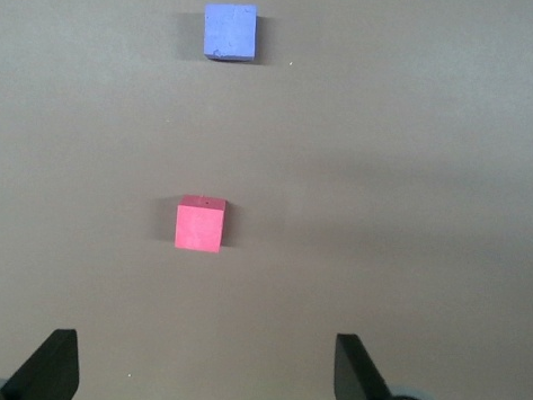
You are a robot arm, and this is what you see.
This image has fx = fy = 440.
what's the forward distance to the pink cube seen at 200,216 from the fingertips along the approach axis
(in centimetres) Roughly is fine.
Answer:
41cm ahead.
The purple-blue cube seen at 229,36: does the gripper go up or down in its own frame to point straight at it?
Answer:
Shift up.
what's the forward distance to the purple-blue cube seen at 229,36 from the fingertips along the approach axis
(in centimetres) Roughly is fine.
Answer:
38cm ahead.
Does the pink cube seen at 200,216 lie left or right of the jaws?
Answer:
The pink cube seen at 200,216? left.
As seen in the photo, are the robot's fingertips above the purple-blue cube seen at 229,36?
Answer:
No.
